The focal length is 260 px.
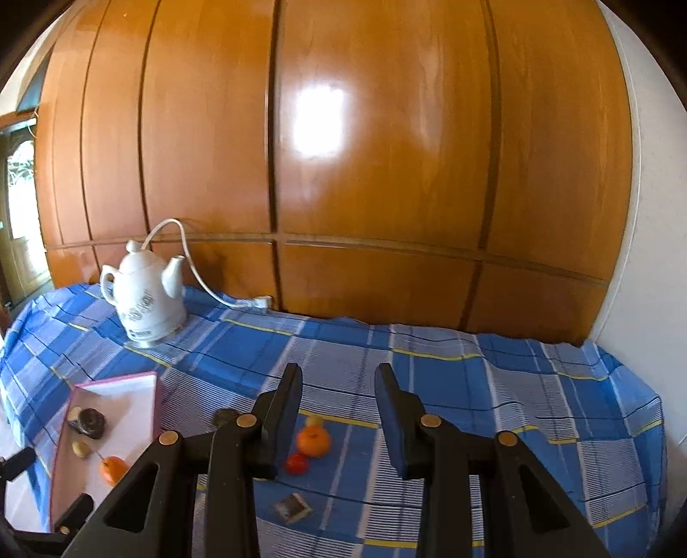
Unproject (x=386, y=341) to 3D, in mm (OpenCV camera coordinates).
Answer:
(86, 75, 459)

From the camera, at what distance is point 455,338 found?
46.2cm

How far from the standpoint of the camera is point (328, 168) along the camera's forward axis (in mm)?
409

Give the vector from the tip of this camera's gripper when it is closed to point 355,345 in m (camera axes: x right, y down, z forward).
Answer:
(0.028, 0.043, 0.324)

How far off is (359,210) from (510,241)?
0.284 meters

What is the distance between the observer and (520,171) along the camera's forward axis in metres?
0.335

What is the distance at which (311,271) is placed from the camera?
1.676 ft

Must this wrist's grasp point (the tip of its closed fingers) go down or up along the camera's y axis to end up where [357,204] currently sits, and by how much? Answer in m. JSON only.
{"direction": "up", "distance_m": 0.199}

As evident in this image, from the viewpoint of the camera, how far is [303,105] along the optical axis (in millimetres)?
358

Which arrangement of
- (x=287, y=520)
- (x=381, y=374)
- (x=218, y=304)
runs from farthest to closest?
1. (x=218, y=304)
2. (x=287, y=520)
3. (x=381, y=374)

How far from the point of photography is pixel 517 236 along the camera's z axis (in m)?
0.392

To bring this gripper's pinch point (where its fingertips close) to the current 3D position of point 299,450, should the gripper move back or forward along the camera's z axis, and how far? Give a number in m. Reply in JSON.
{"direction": "forward", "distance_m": 0.136}

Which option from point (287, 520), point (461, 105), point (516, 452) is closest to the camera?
point (516, 452)

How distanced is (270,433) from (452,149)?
45.0 cm

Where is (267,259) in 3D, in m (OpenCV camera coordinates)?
(-0.143, -0.081, 0.517)

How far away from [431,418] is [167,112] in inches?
27.04

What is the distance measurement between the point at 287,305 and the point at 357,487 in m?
0.401

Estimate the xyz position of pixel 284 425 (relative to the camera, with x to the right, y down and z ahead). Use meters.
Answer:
(-0.018, 0.042, 0.079)

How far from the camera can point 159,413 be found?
11.13 inches

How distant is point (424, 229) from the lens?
429 mm

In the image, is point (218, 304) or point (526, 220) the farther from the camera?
point (218, 304)

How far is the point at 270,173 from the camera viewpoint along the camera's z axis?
0.431 m

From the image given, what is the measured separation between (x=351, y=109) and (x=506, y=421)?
1.745ft

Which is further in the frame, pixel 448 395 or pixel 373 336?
pixel 373 336

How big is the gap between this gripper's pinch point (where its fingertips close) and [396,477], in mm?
214

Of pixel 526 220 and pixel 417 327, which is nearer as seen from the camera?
pixel 526 220

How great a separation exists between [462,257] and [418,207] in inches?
4.76
